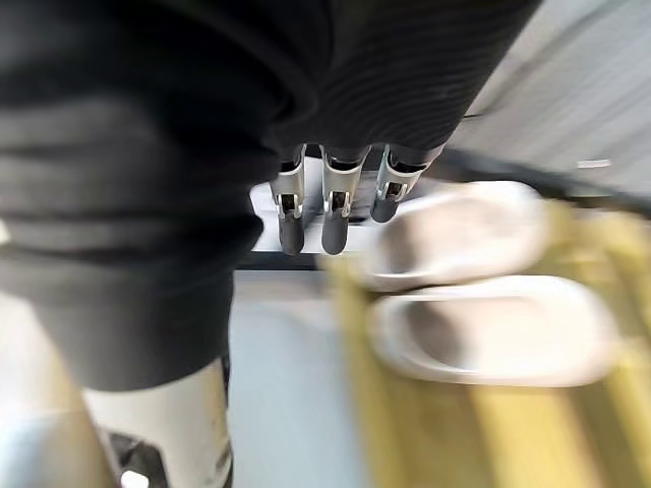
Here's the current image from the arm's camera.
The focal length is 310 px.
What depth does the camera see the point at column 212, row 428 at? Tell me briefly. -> Around 2.5 inches.
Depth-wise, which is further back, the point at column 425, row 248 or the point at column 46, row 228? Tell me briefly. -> That's the point at column 425, row 248.
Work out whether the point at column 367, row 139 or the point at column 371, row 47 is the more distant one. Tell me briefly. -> I think the point at column 367, row 139.
